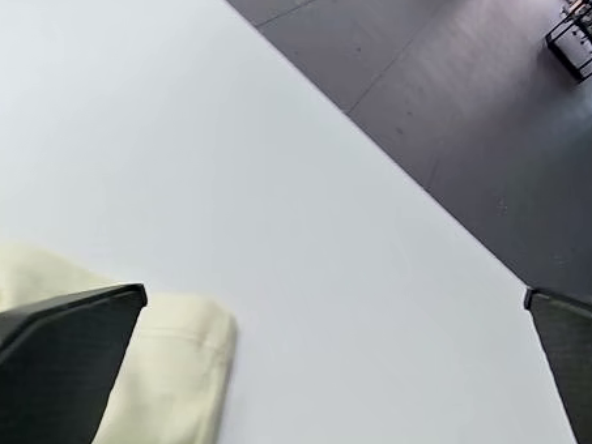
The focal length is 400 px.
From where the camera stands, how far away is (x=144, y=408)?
0.441 feet

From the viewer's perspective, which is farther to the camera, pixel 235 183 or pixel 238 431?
pixel 235 183

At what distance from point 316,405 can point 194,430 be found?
0.054 meters

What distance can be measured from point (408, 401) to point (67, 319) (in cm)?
17.0

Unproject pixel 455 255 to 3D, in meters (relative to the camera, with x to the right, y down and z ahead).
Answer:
(0.119, 0.024, 0.285)

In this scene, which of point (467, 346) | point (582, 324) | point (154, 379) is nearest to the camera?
point (582, 324)

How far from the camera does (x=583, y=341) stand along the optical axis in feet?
0.224

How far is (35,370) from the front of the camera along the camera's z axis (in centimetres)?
6.6

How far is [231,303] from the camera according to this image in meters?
0.174

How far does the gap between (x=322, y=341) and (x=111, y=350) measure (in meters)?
0.115

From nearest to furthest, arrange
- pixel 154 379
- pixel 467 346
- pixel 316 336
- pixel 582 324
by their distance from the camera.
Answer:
pixel 582 324 → pixel 154 379 → pixel 316 336 → pixel 467 346

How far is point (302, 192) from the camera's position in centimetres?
23.6

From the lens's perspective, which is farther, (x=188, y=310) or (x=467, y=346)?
(x=467, y=346)

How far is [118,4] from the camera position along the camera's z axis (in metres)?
0.240

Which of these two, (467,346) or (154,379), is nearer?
(154,379)

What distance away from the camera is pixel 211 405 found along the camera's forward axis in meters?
0.146

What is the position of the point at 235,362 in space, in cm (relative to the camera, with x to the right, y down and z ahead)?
(-2.5, 5.7, 16.0)

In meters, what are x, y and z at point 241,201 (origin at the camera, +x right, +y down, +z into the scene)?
(-0.027, -0.010, 0.209)

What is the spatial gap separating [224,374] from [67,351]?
8.9 cm

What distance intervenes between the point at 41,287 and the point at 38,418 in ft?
0.286

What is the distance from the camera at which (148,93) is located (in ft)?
0.712

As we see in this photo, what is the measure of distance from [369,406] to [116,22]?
23.5 centimetres

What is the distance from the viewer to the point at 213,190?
205mm
